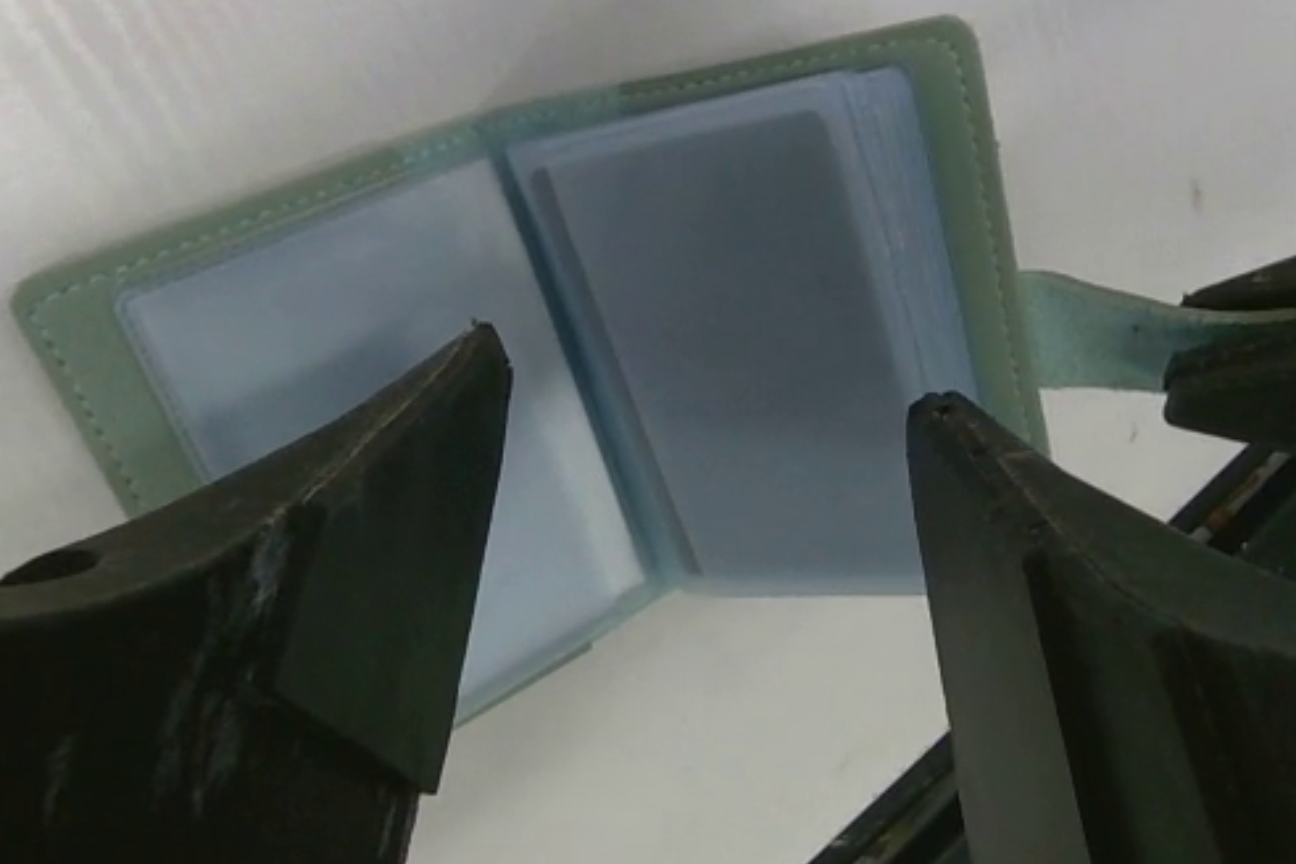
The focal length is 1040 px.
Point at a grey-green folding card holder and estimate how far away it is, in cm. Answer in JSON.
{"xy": [615, 222], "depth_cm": 16.3}
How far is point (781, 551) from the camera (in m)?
0.180
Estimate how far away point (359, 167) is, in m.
0.168
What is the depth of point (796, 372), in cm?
16.0
